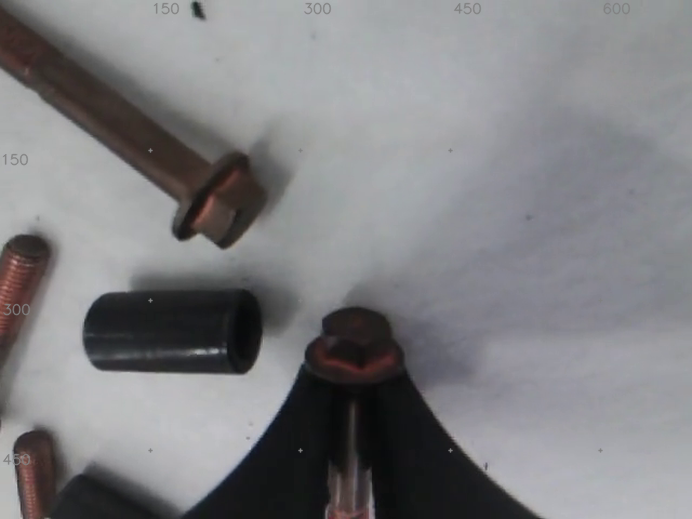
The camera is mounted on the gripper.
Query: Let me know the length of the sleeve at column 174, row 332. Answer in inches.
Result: 1.5 inches
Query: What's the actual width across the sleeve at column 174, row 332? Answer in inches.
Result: 0.7 inches
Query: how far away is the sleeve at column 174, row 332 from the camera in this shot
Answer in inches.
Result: 4.3 inches
